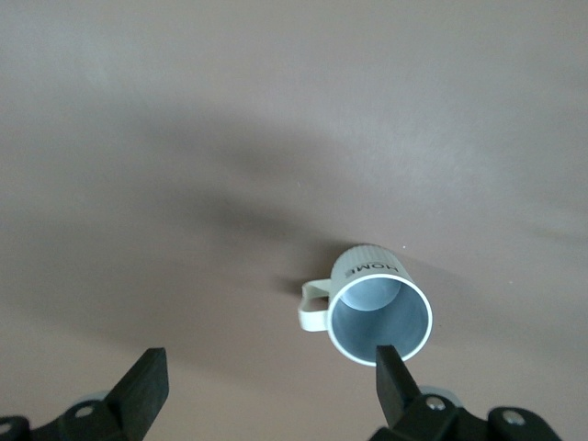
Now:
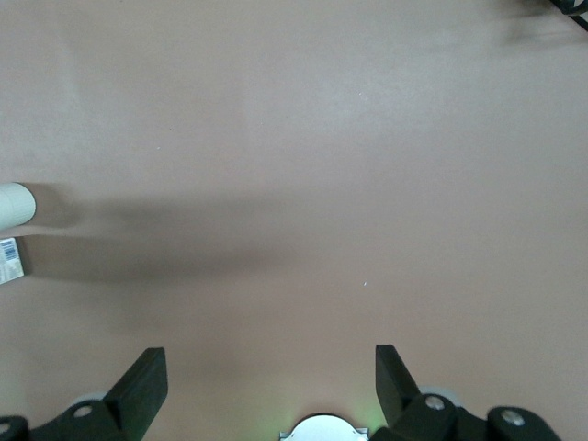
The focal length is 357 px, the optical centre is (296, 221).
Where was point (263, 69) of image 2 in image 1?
[265, 154]
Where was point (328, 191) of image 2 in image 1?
[294, 357]
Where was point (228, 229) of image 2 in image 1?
[134, 347]
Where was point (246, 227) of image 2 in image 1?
hidden
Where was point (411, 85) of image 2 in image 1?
[474, 267]
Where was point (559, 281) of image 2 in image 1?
out of view
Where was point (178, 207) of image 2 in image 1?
[73, 291]
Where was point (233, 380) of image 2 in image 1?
out of view
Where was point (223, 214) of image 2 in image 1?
[134, 326]
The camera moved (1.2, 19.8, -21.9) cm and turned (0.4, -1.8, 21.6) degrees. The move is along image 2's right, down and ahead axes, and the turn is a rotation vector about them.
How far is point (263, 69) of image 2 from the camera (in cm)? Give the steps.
Match in image 1: (265, 154)
Lens distortion: small
Without the rotation = (265, 154) rotated by (-0.4, 1.8, -21.6) degrees = (254, 171)
Shift in y = 171 - 69 = 102 px
Pixels from centre = 171 - 221 = -50 px
Depth = (focal length · move down - pixels from centre · move ahead) / shift = (357 · 19.8 - (-50) · (-21.9)) / 102 = (7068.6 - 1095) / 102 = 5973.6 / 102 = 58.6 cm
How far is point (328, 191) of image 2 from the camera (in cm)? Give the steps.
Match in image 1: (294, 357)
Lens distortion: small
Without the rotation = (294, 357) rotated by (-0.4, 1.8, -21.6) degrees = (356, 349)
Shift in y = 349 - 191 = 158 px
Pixels from centre = 349 - 221 = 128 px
Depth = (focal length · move down - pixels from centre · move ahead) / shift = (357 · 19.8 - 128 · (-21.9)) / 158 = (7068.6 - (-2803.2)) / 158 = 9871.8 / 158 = 62.5 cm
